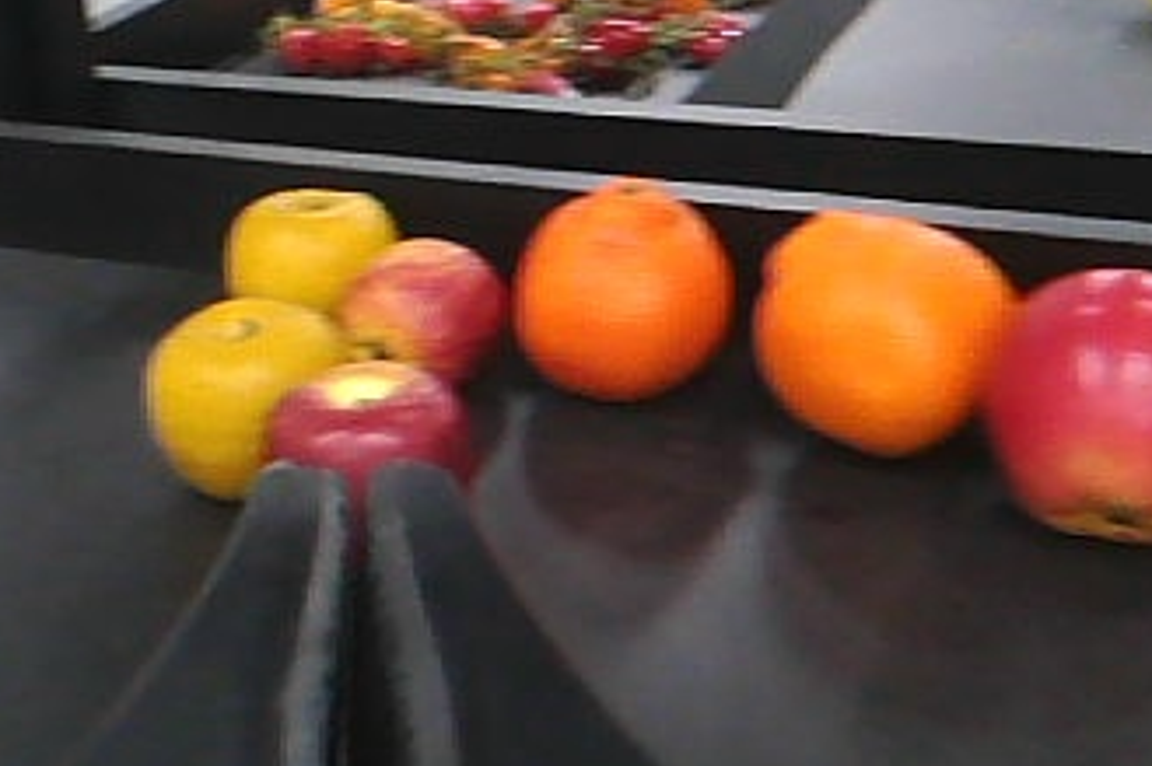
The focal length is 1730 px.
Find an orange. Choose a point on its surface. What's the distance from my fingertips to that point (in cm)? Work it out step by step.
Where the fingertips would meet: at (358, 585), depth ≈ 12.0 cm
Orange: at (625, 271), depth ≈ 72.0 cm
Ahead = object depth - fingertip depth = 72.0 - 12.0 = 60.0 cm
Right of the fingertips ≈ 11.1 cm
Down from the fingertips ≈ 1.9 cm
Total distance = √(ahead² + right² + down²) = √(60.0² + 11.1² + 1.9²) = 61.0 cm
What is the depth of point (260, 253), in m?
0.808
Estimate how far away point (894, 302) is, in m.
0.654
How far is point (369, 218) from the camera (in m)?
0.818
